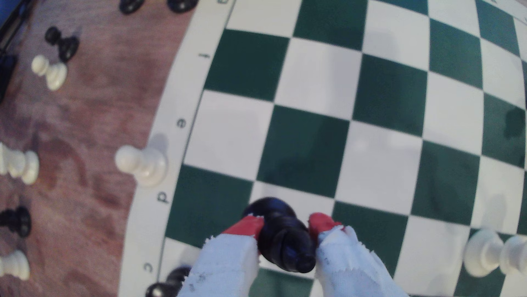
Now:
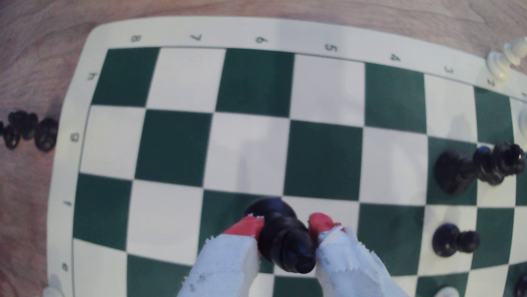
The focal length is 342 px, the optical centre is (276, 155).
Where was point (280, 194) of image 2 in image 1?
[426, 70]
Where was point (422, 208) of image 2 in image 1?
[523, 111]
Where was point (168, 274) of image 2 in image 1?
[319, 127]
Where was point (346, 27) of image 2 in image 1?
out of view
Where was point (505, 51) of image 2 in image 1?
out of view
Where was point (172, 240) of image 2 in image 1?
[328, 94]
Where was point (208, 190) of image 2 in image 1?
[366, 56]
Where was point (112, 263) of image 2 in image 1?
[251, 115]
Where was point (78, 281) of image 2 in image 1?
[196, 138]
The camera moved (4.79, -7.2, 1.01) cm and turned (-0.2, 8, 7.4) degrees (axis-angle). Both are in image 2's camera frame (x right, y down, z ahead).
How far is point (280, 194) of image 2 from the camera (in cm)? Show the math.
In image 1: (426, 70)
Lens distortion: too large to triangulate
Depth ≈ 15.7 cm
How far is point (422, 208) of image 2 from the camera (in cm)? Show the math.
In image 1: (523, 111)
Lens distortion: too large to triangulate
Depth ≈ 15.8 cm
